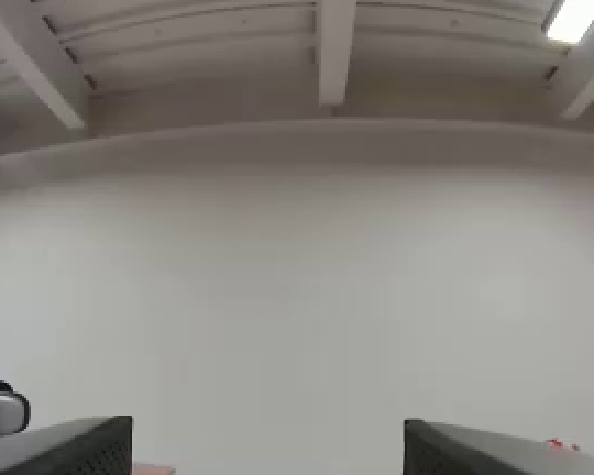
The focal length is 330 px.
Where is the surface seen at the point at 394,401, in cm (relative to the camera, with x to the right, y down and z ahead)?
(48.3, 78.6, 149.4)

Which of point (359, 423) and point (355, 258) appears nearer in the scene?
point (359, 423)

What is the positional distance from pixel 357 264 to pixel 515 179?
1200 mm

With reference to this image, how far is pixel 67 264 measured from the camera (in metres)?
1.692

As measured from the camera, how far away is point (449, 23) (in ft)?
5.615

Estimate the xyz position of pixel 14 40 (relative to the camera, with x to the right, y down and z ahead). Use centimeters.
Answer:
(-142.5, -103.7, 121.6)

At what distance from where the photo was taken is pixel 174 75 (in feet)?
6.528

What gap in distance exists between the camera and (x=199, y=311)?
162.0 centimetres

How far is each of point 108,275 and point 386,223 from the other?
156.5cm

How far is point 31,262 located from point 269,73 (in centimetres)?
194.4

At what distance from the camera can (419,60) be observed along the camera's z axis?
198.6 centimetres

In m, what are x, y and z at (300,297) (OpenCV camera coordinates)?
(0.019, 0.304, 1.654)

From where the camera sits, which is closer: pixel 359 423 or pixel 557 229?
pixel 359 423

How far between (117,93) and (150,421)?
2.092m

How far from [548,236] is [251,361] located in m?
1.868

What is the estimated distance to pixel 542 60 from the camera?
1.897 metres

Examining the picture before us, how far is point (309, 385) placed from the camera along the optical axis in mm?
1513

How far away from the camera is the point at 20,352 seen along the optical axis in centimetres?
150.8

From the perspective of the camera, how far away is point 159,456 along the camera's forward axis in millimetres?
1375

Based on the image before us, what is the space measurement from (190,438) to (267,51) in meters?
2.206
